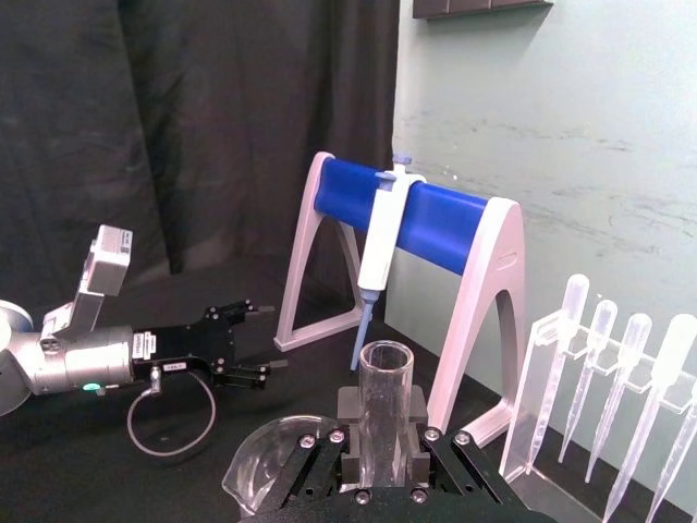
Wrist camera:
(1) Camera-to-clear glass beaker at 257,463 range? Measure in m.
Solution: 0.316
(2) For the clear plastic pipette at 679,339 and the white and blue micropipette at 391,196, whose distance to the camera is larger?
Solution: white and blue micropipette
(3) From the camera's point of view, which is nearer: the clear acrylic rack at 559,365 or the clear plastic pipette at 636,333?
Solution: clear plastic pipette
